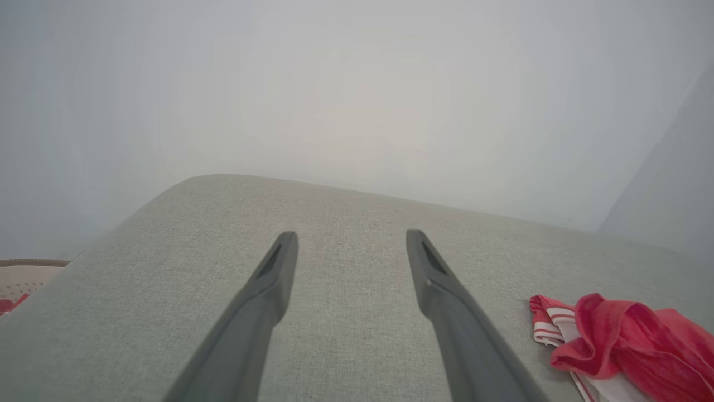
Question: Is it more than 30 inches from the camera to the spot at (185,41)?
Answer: No.

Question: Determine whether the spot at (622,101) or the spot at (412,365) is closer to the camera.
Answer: The spot at (412,365).

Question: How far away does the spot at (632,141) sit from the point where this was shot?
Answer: Approx. 24.9 inches.

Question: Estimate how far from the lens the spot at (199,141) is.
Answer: Approx. 24.4 inches.

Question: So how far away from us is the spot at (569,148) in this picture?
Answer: Approx. 25.0 inches.

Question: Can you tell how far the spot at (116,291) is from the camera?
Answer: Approx. 9.6 inches.

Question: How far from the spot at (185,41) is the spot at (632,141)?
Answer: Approx. 40.4 inches.

